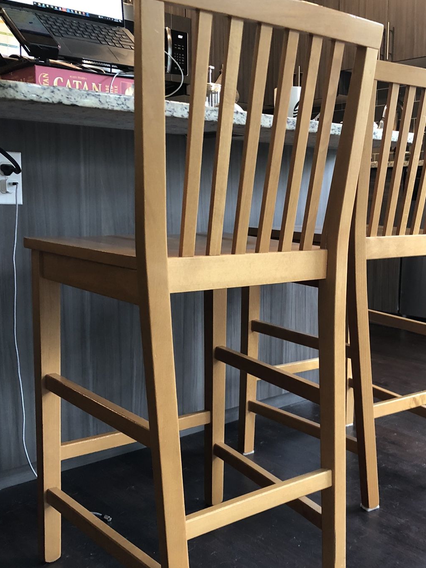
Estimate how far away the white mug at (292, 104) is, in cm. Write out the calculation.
Endpoints: (292, 85), (292, 117)
Real size ≈ 8.7 cm
Size in the image = 117 - 85 = 32 px
Focal length ≈ 610 px
Depth = focal length × real size / size in the image = 610 × 8.7 / 32 = 165.8 cm
